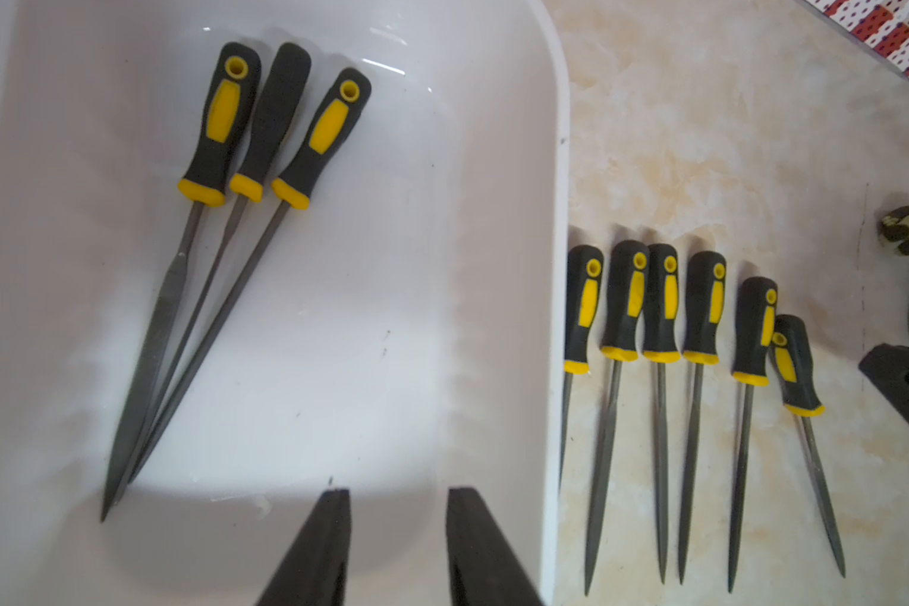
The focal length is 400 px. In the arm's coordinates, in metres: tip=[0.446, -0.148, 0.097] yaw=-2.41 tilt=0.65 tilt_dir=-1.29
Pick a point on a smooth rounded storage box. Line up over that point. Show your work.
Smooth rounded storage box: at (557, 177)
Where the gripper would land: (336, 427)
Gap right in the image ≈ 0.064 m
Gap up in the image ≈ 0.089 m
Image right, in the arm's axes = (cos(yaw), sin(yaw)) = (cos(-2.41), sin(-2.41)) = (-0.744, -0.668)
Image up, in the arm's axes = (-sin(yaw), cos(yaw)) = (0.668, -0.744)
Move = gap right × image right + gap up × image up = 0.064 × (-0.744, -0.668) + 0.089 × (0.668, -0.744) = (0.012, -0.109) m
Target = tip + move = (0.446, -0.148) + (0.012, -0.109) = (0.458, -0.257) m
Distance to move = √(0.012² + (-0.109)²) = 0.110 m
Lined up before moving (within 0.02 m)? 0.110 ≥ 0.02, so no
